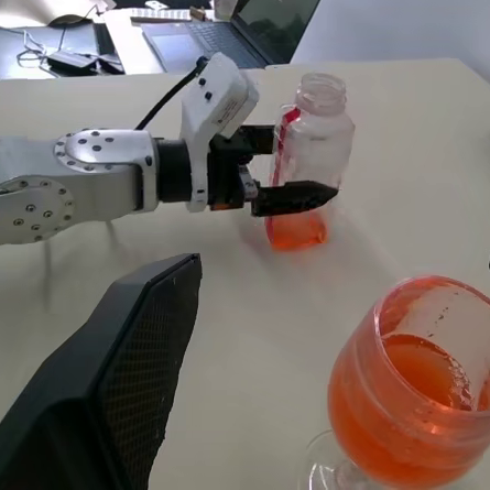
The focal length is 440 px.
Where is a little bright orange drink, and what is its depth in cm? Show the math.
Location: (293, 230)
Edge pixels: (267, 236), (326, 226)
Apparent size = √((326 - 267)² + (236 - 226)²) = 60 px
True size ≈ 5.6 cm
Depth = focal length · true size / apparent size = 440 · 5.6 / 60 = 41.1 cm
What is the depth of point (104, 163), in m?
0.302
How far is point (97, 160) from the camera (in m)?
0.301
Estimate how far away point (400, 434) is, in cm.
16.0
